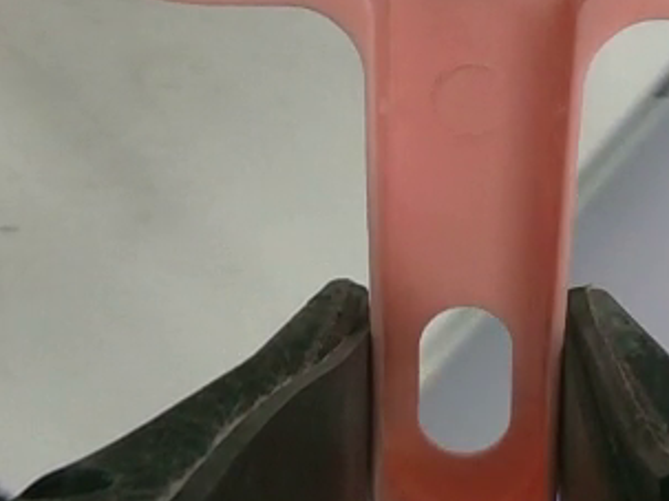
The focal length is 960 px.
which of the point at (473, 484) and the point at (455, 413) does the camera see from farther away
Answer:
point at (455, 413)
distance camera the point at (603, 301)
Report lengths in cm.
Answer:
12.1
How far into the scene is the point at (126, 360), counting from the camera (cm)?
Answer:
49.1
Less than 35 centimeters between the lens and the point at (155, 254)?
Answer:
Nope
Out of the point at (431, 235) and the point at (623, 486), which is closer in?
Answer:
point at (623, 486)
